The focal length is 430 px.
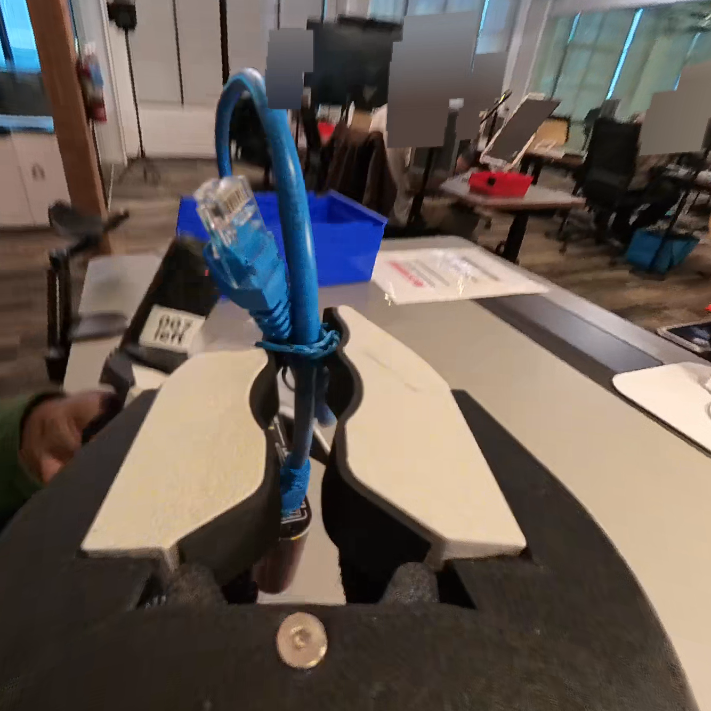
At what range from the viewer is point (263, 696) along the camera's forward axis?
46 millimetres

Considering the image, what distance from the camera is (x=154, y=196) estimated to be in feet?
14.29

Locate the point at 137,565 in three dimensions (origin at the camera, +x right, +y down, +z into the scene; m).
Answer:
(-0.032, 0.030, 0.060)

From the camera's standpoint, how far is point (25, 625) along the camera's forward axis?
0.05 metres

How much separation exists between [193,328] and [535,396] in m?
0.37

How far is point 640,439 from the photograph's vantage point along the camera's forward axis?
0.45m

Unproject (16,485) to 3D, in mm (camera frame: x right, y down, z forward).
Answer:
(-246, 93, 285)

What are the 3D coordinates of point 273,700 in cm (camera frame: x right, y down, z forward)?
(-0.9, 3.6, 4.6)

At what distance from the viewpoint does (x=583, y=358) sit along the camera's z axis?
1.894ft

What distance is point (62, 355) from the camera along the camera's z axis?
0.49m

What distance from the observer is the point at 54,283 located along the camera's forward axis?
53.0 centimetres

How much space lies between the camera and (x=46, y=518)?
2.49 inches

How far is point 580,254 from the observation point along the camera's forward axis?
4.04m

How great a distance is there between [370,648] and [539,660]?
0.062 feet
